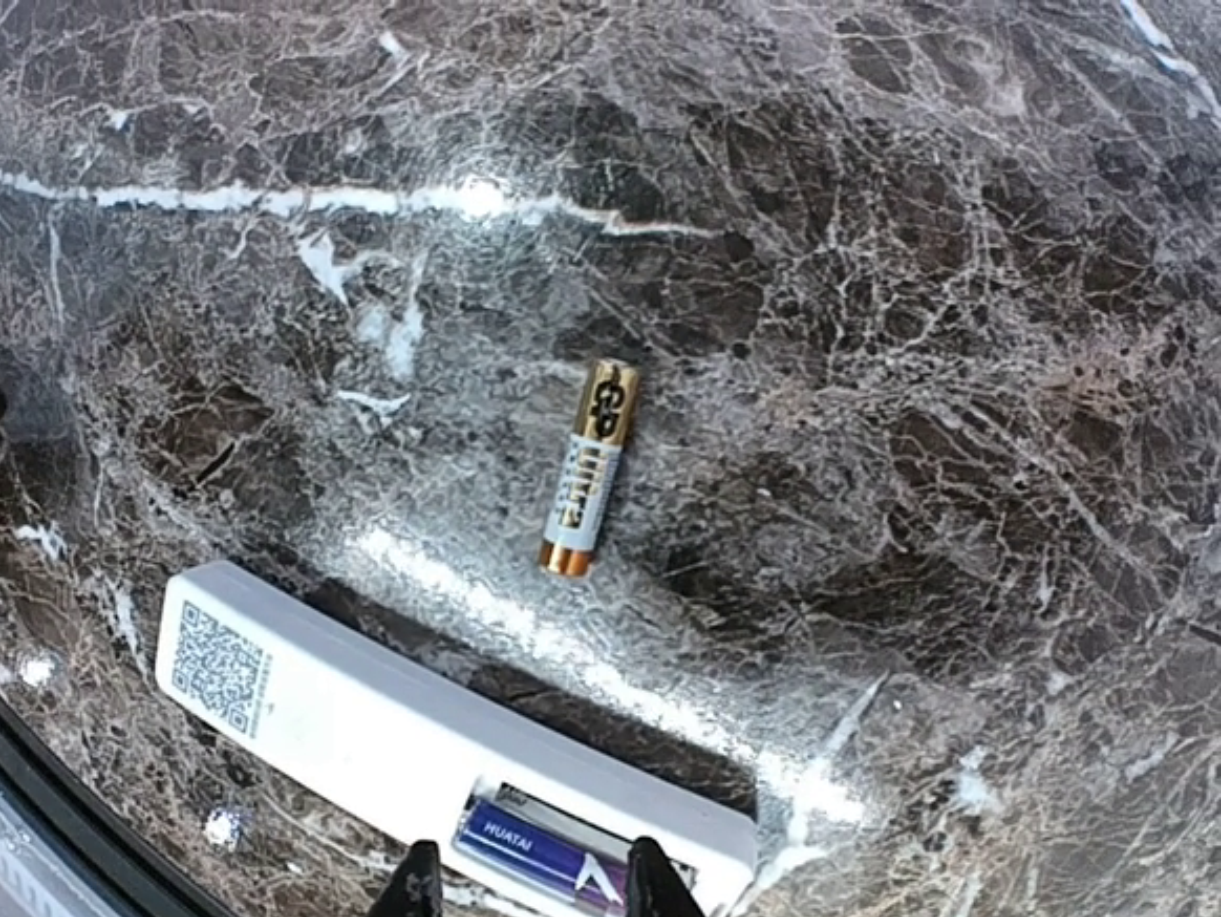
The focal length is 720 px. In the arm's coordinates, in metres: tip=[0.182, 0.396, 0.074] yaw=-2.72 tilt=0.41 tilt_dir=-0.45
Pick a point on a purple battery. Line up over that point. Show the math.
Purple battery: pixel (580, 876)
Going straight down, the gripper lands at: (611, 706)
Error right in the picture ≈ -0.001 m
Error up in the picture ≈ -0.030 m
Picture right, in the arm's axes = (cos(yaw), sin(yaw)) = (cos(-2.72), sin(-2.72)) = (-0.912, -0.409)
Picture up, in the arm's axes = (-sin(yaw), cos(yaw)) = (0.409, -0.912)
Move = error right × picture right + error up × picture up = -0.001 × (-0.912, -0.409) + (-0.030) × (0.409, -0.912) = (-0.011, 0.028) m
Goal = tip + move = (0.182, 0.396) + (-0.011, 0.028) = (0.171, 0.424) m
Distance to move = √((-0.011)² + 0.028²) = 0.030 m
Lined up before moving (within 0.02 m)? 0.030 ≥ 0.02, so no
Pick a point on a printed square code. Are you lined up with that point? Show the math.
Printed square code: pixel (221, 670)
Going straight down, the gripper lands at: (611, 706)
Error right in the picture ≈ -0.088 m
Error up in the picture ≈ 0.005 m
Picture right, in the arm's axes = (cos(yaw), sin(yaw)) = (cos(-2.72), sin(-2.72)) = (-0.912, -0.409)
Picture up, in the arm's axes = (-sin(yaw), cos(yaw)) = (0.409, -0.912)
Move = error right × picture right + error up × picture up = -0.088 × (-0.912, -0.409) + 0.005 × (0.409, -0.912) = (0.082, 0.031) m
Goal = tip + move = (0.182, 0.396) + (0.082, 0.031) = (0.264, 0.427) m
Distance to move = √(0.082² + 0.031²) = 0.088 m
Lined up (within 0.02 m)? 0.088 ≥ 0.02, so no
